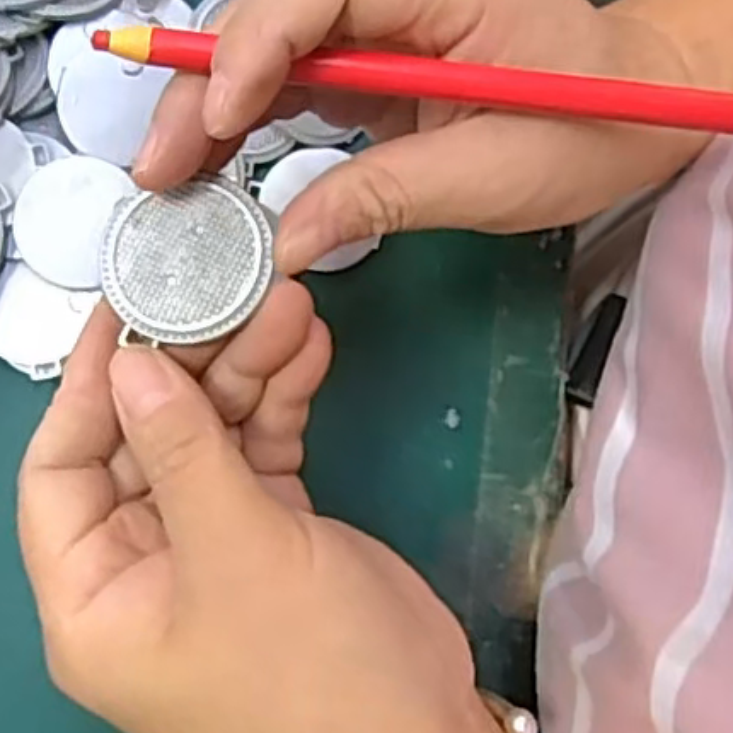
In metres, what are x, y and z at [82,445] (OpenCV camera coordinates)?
(-0.063, 0.017, 0.218)

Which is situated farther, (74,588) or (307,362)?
(307,362)

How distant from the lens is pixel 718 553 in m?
0.223

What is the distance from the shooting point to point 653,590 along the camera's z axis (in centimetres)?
23.1

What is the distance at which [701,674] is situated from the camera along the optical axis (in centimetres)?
21.2

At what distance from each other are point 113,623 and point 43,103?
0.173m

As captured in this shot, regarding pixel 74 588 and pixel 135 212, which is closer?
pixel 74 588

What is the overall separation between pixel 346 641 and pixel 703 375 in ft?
0.327

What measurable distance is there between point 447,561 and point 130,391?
139mm

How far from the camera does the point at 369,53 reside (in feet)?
0.688

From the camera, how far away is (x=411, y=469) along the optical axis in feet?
1.053

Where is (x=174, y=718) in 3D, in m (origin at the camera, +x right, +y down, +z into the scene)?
(-0.038, 0.065, 0.199)

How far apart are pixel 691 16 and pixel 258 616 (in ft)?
0.597

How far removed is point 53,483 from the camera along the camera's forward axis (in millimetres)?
214

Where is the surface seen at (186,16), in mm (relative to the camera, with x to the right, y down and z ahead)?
(-60, -118, 317)

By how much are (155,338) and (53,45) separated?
13.0 cm

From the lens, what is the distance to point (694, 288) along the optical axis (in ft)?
0.802

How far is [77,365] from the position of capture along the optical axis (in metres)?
0.221

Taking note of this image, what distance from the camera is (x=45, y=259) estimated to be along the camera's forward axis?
0.289 metres
